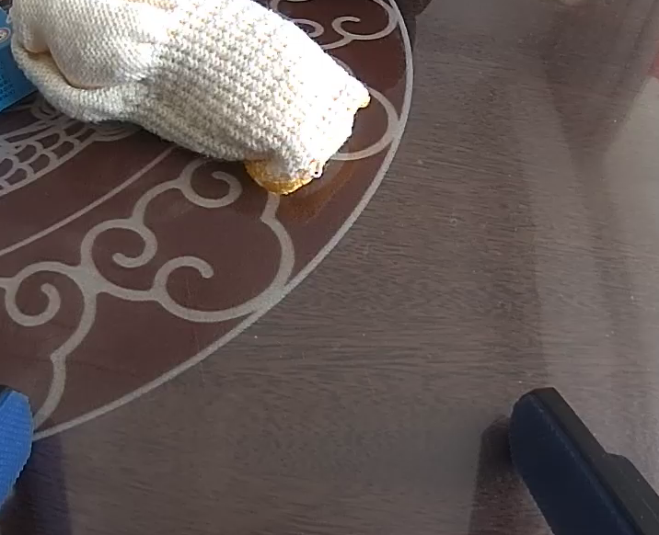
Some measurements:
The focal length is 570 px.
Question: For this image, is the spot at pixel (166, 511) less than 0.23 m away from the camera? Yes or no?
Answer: yes

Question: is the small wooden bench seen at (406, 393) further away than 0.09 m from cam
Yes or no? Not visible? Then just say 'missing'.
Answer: missing

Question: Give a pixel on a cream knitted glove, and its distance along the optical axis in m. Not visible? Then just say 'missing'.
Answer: (185, 58), 0.128 m

